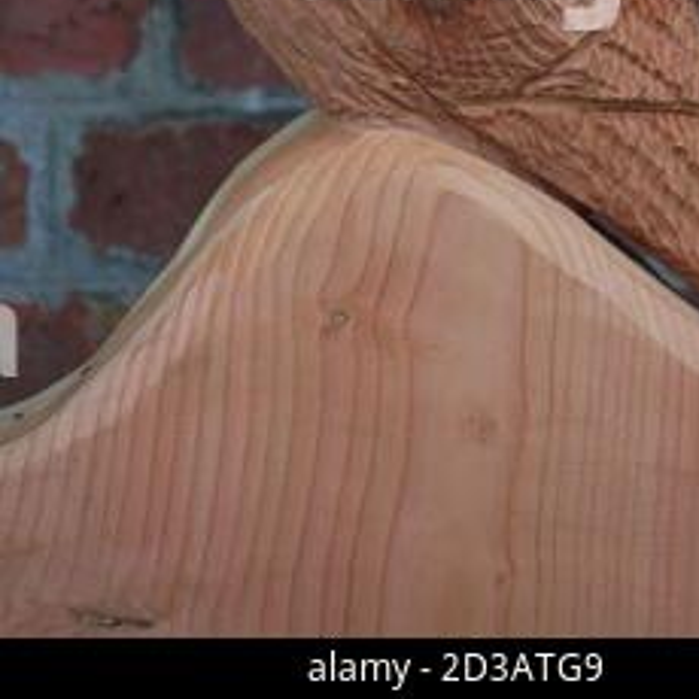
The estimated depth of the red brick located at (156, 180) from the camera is 258 centimeters.
